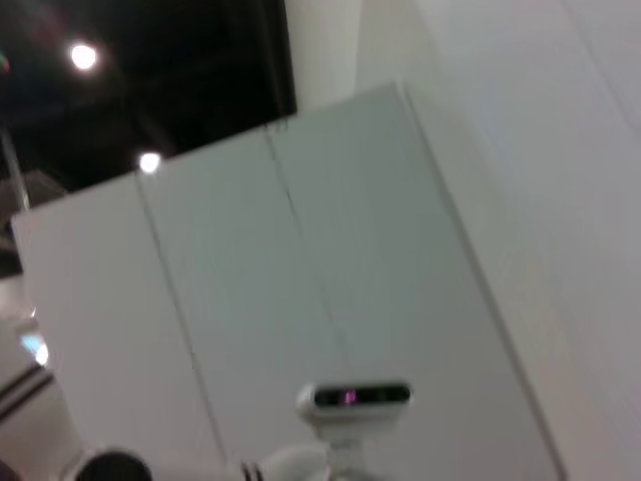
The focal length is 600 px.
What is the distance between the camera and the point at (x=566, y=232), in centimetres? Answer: roughly 88.2 centimetres
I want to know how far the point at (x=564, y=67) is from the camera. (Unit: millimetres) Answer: roughly 743 millimetres
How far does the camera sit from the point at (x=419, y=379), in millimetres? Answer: roughly 1411 millimetres
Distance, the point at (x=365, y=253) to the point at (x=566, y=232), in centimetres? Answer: roughly 65.5 centimetres
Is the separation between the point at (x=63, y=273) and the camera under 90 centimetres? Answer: no
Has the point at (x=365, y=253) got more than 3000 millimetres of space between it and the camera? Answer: no
